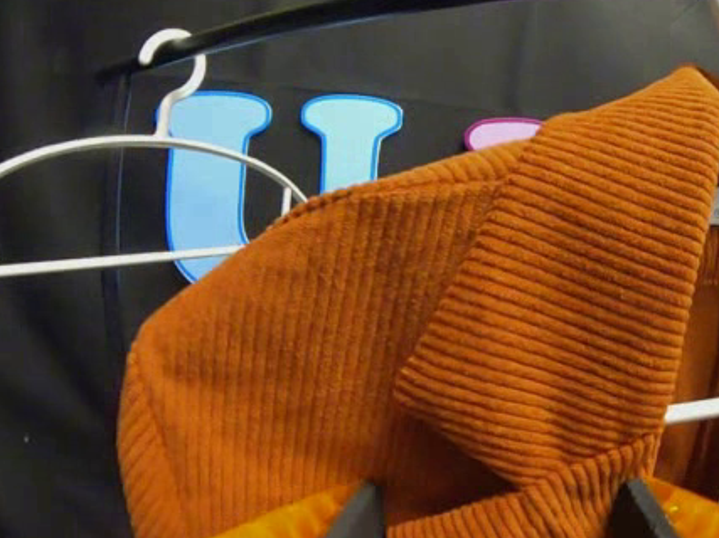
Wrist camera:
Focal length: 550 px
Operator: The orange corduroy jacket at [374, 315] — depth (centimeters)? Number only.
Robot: 13.4
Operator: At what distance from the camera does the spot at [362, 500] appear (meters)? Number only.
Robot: 0.132
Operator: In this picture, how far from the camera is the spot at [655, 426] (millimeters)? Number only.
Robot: 125
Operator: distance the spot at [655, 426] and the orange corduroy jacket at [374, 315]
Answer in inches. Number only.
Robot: 3.3
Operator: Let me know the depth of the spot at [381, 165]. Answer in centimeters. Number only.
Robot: 65.0
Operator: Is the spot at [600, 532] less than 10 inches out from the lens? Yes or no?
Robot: yes
